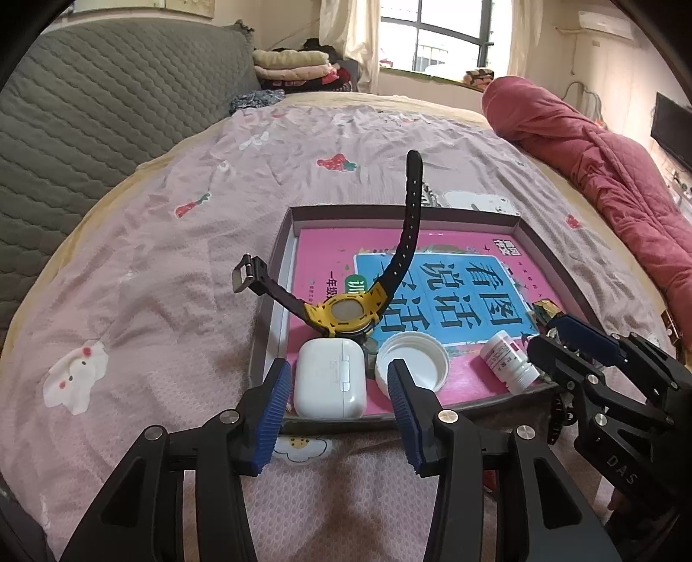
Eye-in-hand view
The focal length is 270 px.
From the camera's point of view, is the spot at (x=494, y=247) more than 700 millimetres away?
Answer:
no
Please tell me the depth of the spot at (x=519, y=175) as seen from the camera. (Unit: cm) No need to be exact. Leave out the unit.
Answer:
48
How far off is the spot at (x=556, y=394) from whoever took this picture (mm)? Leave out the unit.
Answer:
150
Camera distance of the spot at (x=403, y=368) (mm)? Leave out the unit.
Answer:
107
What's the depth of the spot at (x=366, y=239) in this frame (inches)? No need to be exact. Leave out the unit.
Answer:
11
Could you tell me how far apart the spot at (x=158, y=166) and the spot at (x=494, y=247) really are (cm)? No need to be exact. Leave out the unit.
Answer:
69
